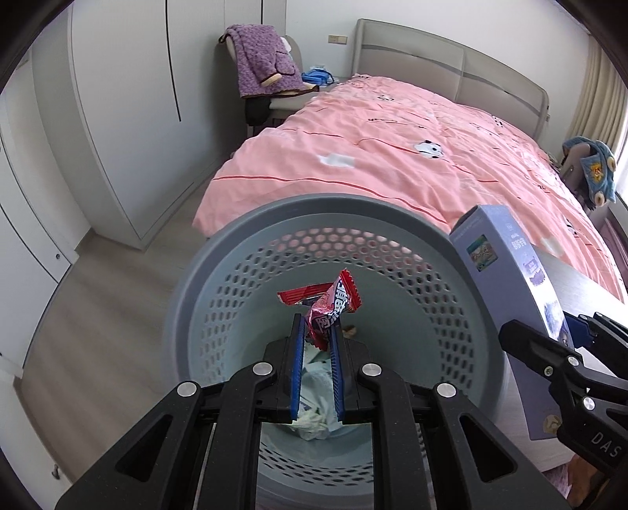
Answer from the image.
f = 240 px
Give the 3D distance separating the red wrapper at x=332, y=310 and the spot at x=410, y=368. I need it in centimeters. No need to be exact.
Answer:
23cm.
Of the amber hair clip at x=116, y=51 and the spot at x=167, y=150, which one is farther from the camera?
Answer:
There isn't an amber hair clip in this view.
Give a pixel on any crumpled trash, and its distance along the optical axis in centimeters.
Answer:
x=314, y=416, 26cm
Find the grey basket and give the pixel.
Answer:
x=236, y=243
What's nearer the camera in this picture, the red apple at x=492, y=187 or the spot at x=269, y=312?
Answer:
I can't spot any red apple.
